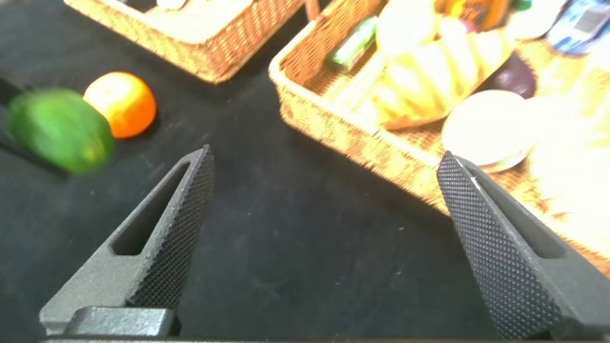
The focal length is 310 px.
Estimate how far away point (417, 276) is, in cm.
27.0
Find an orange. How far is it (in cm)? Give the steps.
Location: (121, 103)
Edge pixels: (102, 75), (145, 129)
Size in the image = sqrt((145 - 102)^2 + (129 - 75)^2) = 69 px
True size ≈ 7.4 cm
Distance from the camera = focal length * true size / size in the image = 310 * 7.4 / 69 = 33.2 cm
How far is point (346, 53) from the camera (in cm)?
36.3
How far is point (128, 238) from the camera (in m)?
0.085
